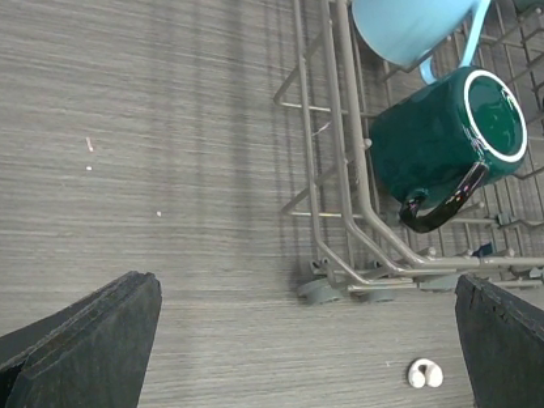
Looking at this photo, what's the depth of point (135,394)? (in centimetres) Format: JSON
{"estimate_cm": 13.2}

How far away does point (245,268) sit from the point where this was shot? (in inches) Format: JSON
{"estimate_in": 14.8}

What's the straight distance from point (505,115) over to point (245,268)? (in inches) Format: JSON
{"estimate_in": 8.5}

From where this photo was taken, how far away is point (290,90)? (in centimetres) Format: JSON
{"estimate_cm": 44.0}

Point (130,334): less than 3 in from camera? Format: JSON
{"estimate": false}

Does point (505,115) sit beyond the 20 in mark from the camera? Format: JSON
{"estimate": false}

